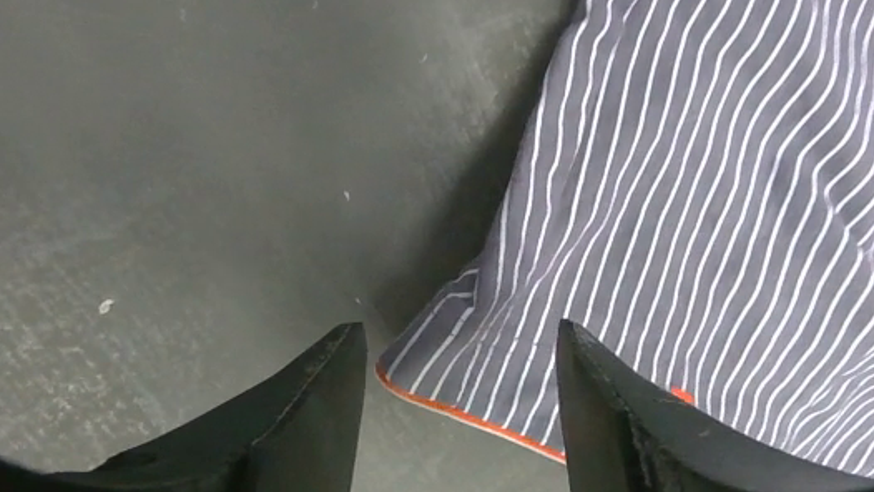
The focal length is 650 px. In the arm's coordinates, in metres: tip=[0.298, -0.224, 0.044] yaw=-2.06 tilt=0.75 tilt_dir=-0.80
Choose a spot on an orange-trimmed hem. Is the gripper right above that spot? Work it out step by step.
Orange-trimmed hem: at (454, 413)
Going straight down, the gripper lands at: (431, 312)
Offset right in the picture ≈ 0.005 m
Offset up in the picture ≈ -0.029 m
Picture right, in the arm's axes = (cos(yaw), sin(yaw)) = (cos(-2.06), sin(-2.06)) = (-0.470, -0.883)
Picture up, in the arm's axes = (-sin(yaw), cos(yaw)) = (0.883, -0.470)
Move = offset right * picture right + offset up * picture up = 0.005 * (-0.470, -0.883) + (-0.029) * (0.883, -0.470) = (-0.028, 0.009) m
New position = tip + move = (0.298, -0.224) + (-0.028, 0.009) = (0.270, -0.215) m
Distance to move = sqrt((-0.028)^2 + 0.009^2) = 0.029 m
Lined up (within 0.02 m)? 0.029 >= 0.02, so no
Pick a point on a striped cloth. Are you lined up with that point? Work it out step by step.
Striped cloth: at (741, 196)
Going straight down, the gripper lands at: (431, 312)
Offset right in the picture ≈ 0.095 m
Offset up in the picture ≈ 0.029 m
Picture right, in the arm's axes = (cos(yaw), sin(yaw)) = (cos(-2.06), sin(-2.06)) = (-0.470, -0.883)
Picture up, in the arm's axes = (-sin(yaw), cos(yaw)) = (0.883, -0.470)
Move = offset right * picture right + offset up * picture up = 0.095 * (-0.470, -0.883) + 0.029 * (0.883, -0.470) = (-0.019, -0.098) m
New position = tip + move = (0.298, -0.224) + (-0.019, -0.098) = (0.279, -0.322) m
Distance to move = sqrt((-0.019)^2 + (-0.098)^2) = 0.100 m
Lined up (within 0.02 m)? 0.100 >= 0.02, so no
